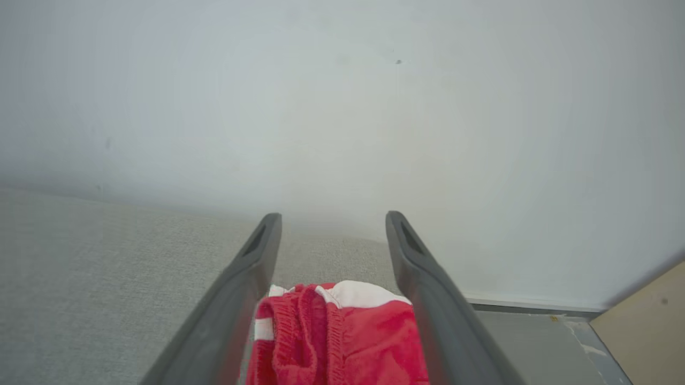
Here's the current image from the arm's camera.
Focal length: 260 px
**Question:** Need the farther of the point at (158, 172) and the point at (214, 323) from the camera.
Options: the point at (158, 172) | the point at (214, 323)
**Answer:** the point at (158, 172)

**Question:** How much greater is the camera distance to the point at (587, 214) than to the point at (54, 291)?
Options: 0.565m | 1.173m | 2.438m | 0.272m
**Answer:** 0.272m

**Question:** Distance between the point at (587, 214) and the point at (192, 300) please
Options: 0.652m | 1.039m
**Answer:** 0.652m

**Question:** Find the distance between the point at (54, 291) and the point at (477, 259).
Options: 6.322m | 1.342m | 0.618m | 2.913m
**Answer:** 0.618m

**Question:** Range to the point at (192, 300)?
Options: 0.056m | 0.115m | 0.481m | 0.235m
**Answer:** 0.235m

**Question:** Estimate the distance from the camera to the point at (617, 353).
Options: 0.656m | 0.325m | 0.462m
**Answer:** 0.656m

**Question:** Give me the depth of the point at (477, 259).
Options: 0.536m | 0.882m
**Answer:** 0.536m

